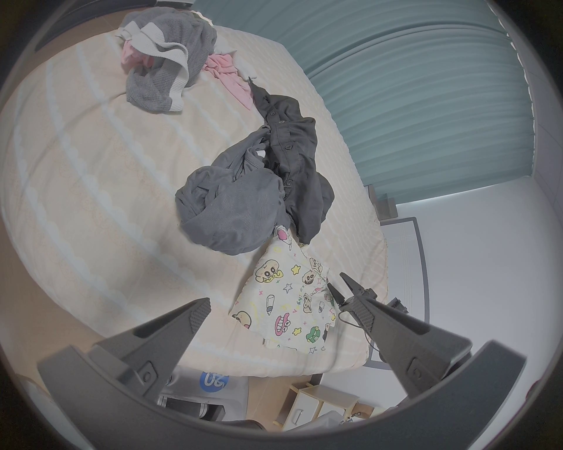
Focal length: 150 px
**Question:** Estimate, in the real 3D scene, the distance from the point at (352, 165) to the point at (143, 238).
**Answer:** ~1334 millimeters

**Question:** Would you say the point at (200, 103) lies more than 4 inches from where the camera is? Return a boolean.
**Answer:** true

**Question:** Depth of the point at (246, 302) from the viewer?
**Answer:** Roughly 206 millimeters from the viewpoint.

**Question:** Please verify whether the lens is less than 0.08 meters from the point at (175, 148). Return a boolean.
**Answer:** false

